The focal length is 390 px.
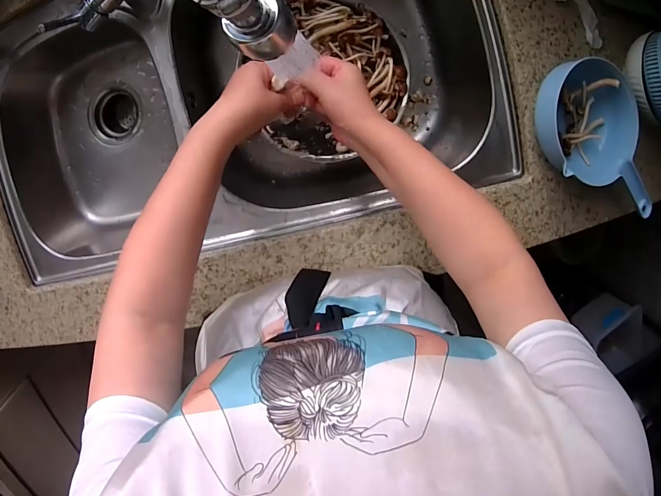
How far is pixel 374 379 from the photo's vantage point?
222 mm

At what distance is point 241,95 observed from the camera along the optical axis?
1.176 feet

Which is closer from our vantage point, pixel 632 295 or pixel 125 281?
pixel 125 281

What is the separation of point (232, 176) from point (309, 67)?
0.896 ft

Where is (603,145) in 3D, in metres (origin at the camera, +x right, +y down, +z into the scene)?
(0.407, -0.137, 0.458)

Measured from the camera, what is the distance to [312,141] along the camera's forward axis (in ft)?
1.813

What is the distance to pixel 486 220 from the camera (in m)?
0.359

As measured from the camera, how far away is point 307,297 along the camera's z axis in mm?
389

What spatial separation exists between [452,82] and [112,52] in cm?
60.4

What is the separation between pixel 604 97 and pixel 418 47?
0.334 metres

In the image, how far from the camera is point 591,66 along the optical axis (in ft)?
1.338

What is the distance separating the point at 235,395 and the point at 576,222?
559 mm

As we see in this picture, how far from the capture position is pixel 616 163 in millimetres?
443

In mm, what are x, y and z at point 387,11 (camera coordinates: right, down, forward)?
(111, -412, 597)

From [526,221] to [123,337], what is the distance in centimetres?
52.7

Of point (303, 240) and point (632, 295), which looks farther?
point (632, 295)

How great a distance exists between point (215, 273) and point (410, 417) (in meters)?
0.367

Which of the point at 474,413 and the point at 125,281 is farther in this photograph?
the point at 125,281

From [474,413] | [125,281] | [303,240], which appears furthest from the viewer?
[303,240]

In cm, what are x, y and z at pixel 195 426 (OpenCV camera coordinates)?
(-7.4, 10.4, 19.9)

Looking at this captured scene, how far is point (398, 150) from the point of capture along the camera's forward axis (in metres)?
0.379

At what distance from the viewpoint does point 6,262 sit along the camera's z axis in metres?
0.470

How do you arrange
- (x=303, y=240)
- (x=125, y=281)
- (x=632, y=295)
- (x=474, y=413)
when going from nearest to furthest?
(x=474, y=413) → (x=125, y=281) → (x=303, y=240) → (x=632, y=295)
